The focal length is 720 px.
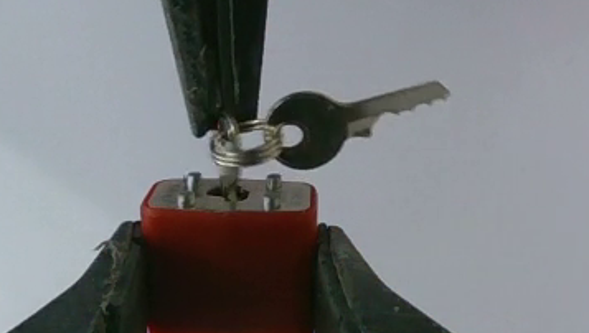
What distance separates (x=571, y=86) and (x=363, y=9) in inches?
8.75

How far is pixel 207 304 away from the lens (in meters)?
0.132

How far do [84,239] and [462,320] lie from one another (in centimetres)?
38.9

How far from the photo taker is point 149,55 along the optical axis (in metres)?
0.798

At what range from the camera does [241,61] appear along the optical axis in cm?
12.8

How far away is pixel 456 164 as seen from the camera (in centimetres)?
70.3

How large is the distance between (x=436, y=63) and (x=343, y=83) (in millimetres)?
95

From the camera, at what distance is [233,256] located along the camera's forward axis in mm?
131

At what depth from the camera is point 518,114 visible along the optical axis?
0.708 m

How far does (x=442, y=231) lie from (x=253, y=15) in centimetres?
58.5

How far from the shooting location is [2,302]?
0.740m

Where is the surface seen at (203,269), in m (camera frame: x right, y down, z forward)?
(-0.017, 0.019, 0.131)

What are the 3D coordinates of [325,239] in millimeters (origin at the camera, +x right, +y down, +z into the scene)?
(6, 14, 136)

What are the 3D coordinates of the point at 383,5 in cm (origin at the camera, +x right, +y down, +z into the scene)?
(9.3, -17.2, 76.6)

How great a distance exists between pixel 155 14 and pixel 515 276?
1.565ft

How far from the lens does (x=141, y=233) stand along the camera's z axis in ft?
0.440

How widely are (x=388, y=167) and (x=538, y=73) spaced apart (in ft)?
0.568

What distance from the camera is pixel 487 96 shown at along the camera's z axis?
718mm
